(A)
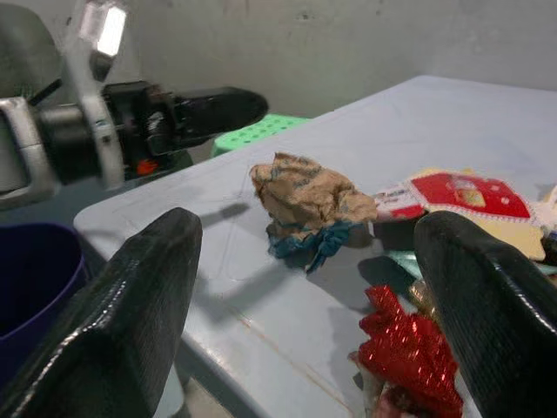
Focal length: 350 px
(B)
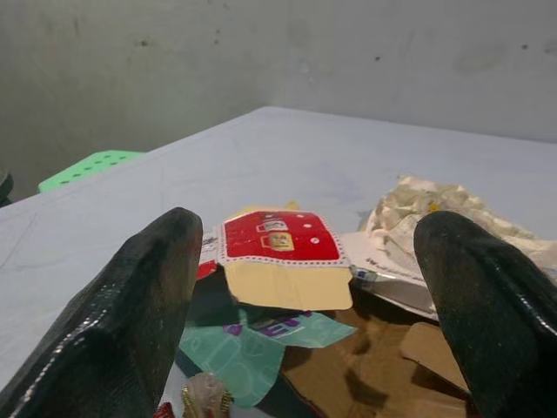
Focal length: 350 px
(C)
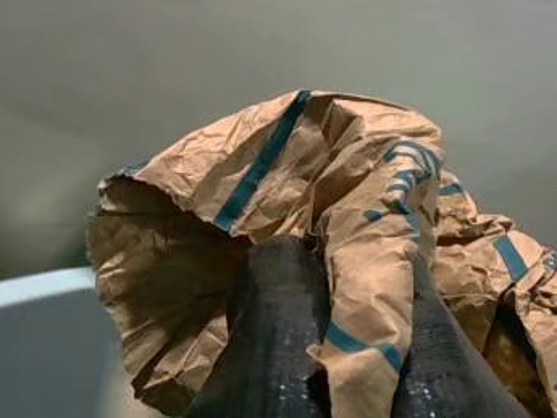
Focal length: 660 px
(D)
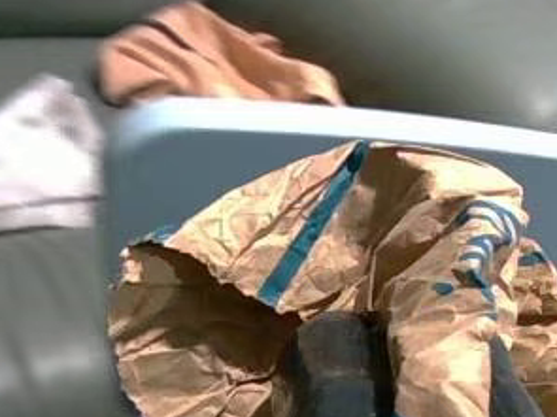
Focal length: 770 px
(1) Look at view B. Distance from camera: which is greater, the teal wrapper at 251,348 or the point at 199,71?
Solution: The point at 199,71
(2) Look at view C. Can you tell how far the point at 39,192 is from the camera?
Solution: 77.0cm
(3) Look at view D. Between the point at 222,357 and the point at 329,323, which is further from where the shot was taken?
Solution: The point at 222,357
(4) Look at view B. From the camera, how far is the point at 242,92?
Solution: 84.0cm
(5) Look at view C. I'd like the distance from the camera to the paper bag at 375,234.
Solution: 8.3cm
